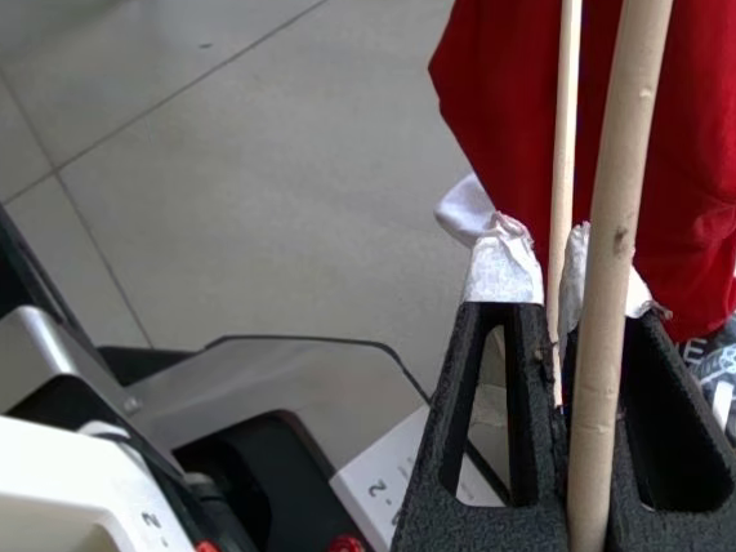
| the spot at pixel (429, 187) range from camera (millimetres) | 1017 |
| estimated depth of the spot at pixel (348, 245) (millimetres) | 1015 |
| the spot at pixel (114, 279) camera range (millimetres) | 1079 |
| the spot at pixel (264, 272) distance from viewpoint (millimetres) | 1030 |
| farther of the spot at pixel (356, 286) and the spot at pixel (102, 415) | spot at pixel (356, 286) |
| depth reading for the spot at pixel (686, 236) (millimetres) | 469 |
